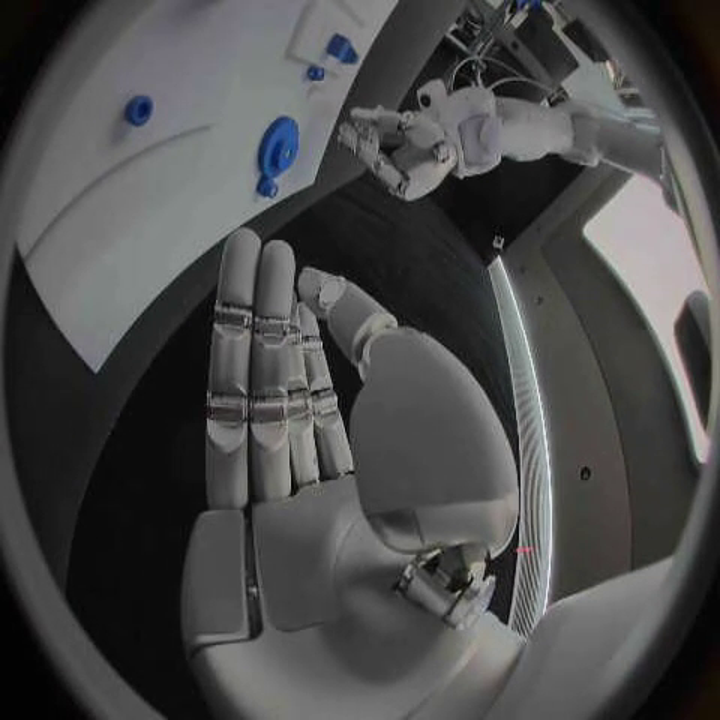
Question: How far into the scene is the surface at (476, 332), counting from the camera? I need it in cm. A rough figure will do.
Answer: 133cm

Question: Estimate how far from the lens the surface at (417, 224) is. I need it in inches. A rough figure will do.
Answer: 62in

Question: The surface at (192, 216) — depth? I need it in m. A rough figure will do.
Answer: 0.13m

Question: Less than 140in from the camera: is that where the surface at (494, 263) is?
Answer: yes

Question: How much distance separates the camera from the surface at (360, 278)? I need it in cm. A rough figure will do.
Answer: 96cm

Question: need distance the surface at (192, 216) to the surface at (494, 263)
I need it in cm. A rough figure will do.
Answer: 319cm

